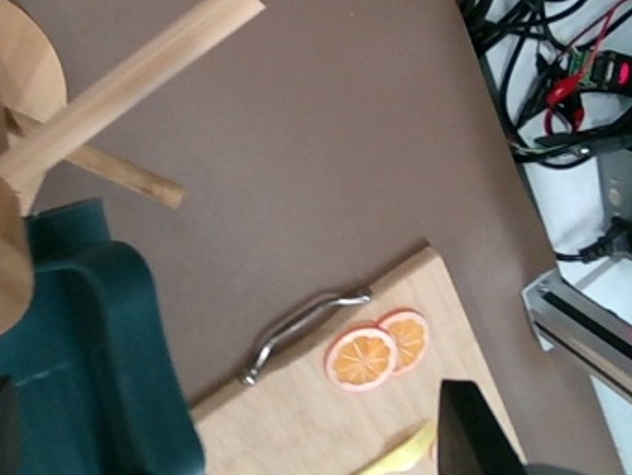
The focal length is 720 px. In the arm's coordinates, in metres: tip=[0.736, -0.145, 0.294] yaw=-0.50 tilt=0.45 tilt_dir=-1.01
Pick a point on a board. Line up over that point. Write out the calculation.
Board: pixel (285, 437)
Where the gripper would land: (175, 330)
Offset right in the image ≈ 0.139 m
Offset up in the image ≈ -0.266 m
Image right, in the arm's axes = (cos(yaw), sin(yaw)) = (cos(-0.50), sin(-0.50)) = (0.878, -0.479)
Image up, in the arm's axes = (-sin(yaw), cos(yaw)) = (0.479, 0.878)
Move = offset right × image right + offset up × image up = 0.139 × (0.878, -0.479) + (-0.266) × (0.479, 0.878) = (-0.005, -0.300) m
Goal = tip + move = (0.736, -0.145) + (-0.005, -0.300) = (0.731, -0.445) m
Distance to move = √((-0.005)² + (-0.300)²) = 0.300 m
Lined up before moving (within 0.02 m)? 0.300 ≥ 0.02, so no
